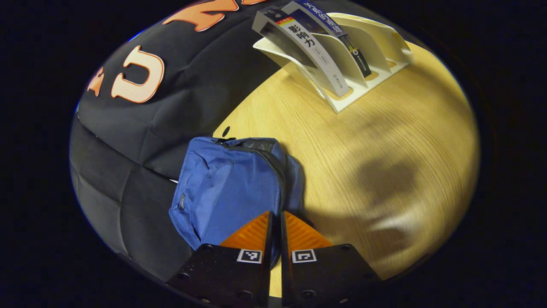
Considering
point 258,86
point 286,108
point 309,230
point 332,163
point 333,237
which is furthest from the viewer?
point 258,86

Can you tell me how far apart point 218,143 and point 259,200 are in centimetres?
19.9

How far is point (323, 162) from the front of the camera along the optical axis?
213 millimetres

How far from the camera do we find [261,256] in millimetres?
61

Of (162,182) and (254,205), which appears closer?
(254,205)

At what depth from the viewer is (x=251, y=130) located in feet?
1.353

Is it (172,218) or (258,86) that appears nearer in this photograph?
(172,218)

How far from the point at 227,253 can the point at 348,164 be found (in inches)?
7.66

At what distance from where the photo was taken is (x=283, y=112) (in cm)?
34.1

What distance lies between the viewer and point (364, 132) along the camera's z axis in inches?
7.02

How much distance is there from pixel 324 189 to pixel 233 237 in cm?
15.3

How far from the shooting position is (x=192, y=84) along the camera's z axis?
41.0 centimetres

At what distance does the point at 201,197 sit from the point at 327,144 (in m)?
0.290

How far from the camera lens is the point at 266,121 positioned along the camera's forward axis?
378mm

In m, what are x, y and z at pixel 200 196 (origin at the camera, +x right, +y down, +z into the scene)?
(-0.169, 0.103, 0.276)

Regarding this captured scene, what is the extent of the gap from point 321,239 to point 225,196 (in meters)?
0.190

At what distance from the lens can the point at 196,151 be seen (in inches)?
14.06

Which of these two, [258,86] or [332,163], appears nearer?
[332,163]

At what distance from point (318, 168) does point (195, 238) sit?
0.313 m

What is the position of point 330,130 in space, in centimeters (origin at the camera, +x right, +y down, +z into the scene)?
(10.3, -5.5, 22.6)

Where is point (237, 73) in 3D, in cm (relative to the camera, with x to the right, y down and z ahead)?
(-14.7, -39.4, 44.8)

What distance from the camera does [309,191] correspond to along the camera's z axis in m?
0.208

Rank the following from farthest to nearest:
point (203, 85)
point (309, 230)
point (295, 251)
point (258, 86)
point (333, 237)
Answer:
point (258, 86) > point (203, 85) > point (333, 237) > point (309, 230) > point (295, 251)
